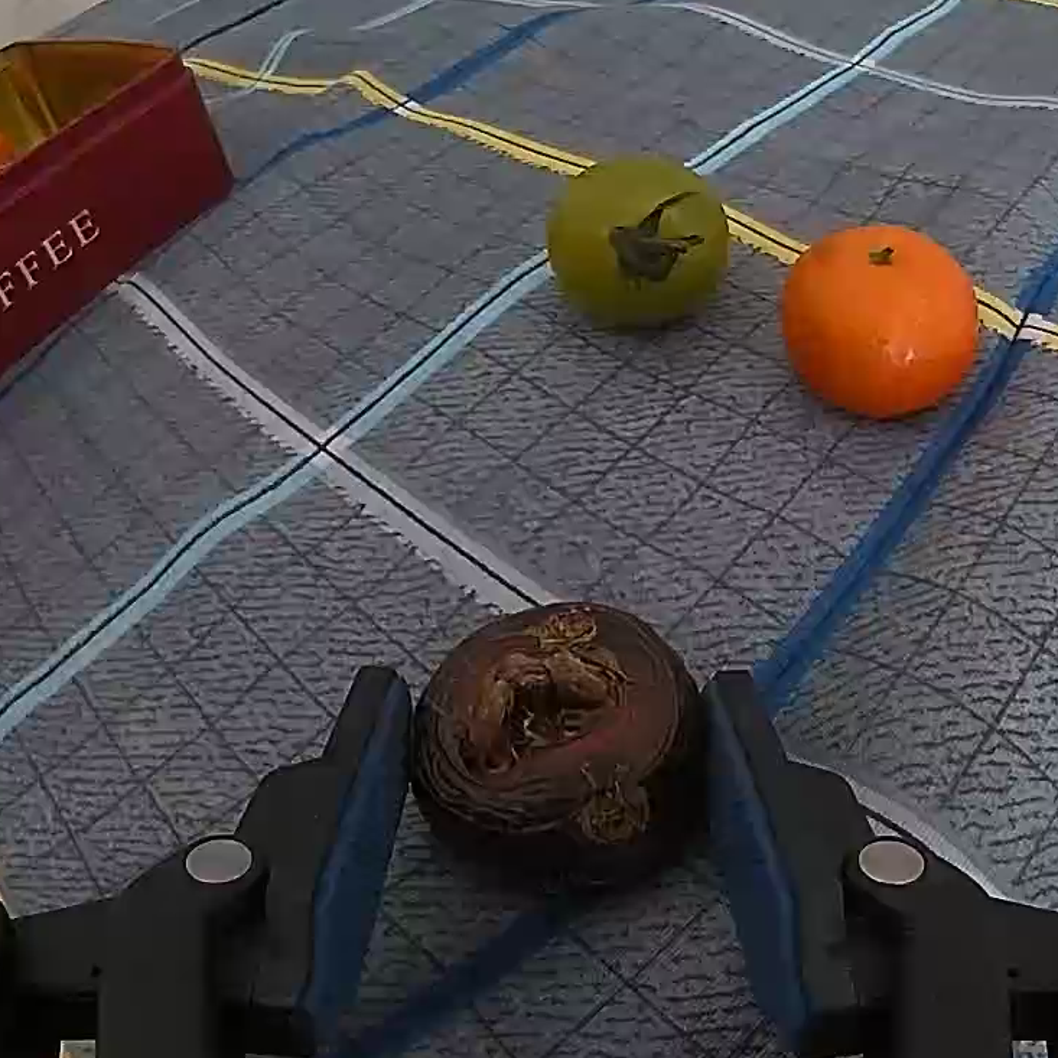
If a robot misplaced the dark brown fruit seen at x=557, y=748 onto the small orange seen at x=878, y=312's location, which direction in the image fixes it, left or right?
Left.
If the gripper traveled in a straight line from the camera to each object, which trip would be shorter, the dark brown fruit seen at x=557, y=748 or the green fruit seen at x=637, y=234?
The dark brown fruit.
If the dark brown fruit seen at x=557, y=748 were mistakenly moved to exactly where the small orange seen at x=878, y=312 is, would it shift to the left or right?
Right.
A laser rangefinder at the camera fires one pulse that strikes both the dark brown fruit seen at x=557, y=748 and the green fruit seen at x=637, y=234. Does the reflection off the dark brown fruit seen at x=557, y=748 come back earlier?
Yes.
